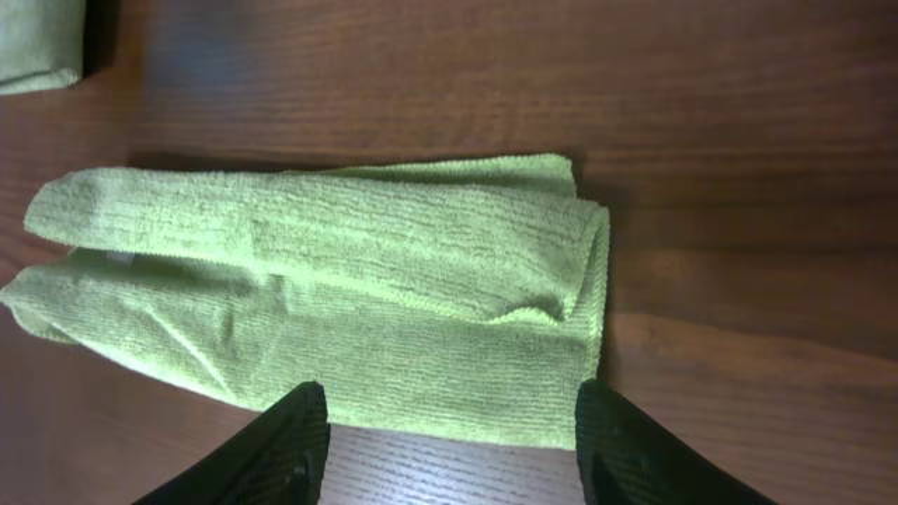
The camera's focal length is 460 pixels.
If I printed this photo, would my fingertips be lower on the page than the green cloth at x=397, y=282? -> Yes.
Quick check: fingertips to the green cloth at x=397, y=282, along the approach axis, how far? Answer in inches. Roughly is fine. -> Along the tool axis, the green cloth at x=397, y=282 sits beyond the tool tip by 4 in.
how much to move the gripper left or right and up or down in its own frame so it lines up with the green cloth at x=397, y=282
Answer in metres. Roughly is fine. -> To line the gripper up with the green cloth at x=397, y=282 in its own frame, it should move 0.02 m left and 0.02 m down.
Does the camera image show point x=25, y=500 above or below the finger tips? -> Point x=25, y=500 appears below the finger tips in the camera image.
